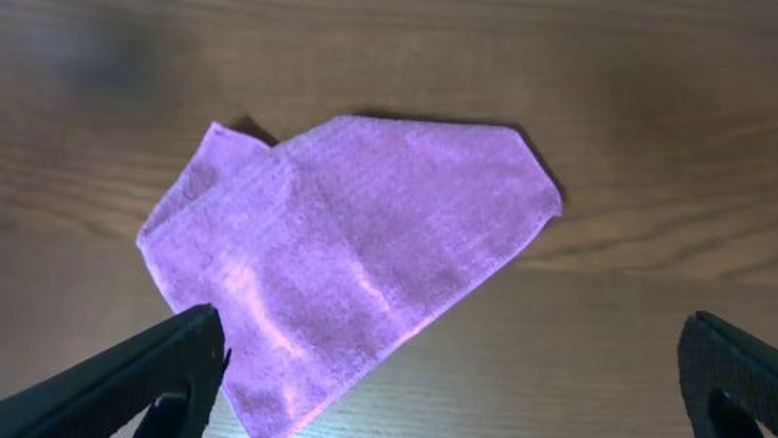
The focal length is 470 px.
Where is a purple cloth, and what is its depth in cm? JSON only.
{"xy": [333, 230], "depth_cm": 33.4}
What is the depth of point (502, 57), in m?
0.386
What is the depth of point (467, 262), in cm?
33.7
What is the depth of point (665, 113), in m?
0.362
